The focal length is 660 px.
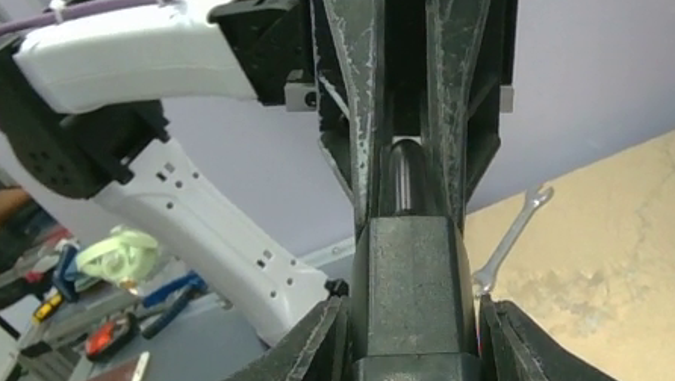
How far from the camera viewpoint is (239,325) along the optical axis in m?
0.903

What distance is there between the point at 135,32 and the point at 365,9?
25.0cm

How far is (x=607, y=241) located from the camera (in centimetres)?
65.5

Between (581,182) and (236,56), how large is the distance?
20.47 inches

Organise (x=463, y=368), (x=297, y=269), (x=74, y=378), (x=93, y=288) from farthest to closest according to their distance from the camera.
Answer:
(x=93, y=288) > (x=74, y=378) > (x=297, y=269) > (x=463, y=368)

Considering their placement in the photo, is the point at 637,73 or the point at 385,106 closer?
the point at 385,106

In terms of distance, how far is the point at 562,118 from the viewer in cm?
76.0

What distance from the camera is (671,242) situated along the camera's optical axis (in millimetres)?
604

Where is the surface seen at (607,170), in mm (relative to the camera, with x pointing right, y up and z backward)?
(317, 24, -737)

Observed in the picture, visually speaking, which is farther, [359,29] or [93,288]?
[93,288]

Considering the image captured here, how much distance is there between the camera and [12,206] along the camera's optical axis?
183.8 cm

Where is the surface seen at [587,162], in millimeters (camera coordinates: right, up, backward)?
(313, 35, -789)

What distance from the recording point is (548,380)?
0.092 meters

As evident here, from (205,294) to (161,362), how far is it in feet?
0.398

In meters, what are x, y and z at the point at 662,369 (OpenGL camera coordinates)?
(0.268, -0.149, -0.516)

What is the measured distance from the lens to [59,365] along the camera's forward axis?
130.8cm

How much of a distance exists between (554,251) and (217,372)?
1.455 ft

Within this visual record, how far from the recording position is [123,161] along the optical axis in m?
0.507

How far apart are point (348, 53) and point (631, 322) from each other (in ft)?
1.634

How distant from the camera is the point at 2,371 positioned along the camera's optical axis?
297.7cm

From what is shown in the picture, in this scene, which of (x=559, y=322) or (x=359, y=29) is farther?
(x=559, y=322)

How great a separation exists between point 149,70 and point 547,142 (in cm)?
52.6

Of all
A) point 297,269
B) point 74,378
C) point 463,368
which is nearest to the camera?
point 463,368
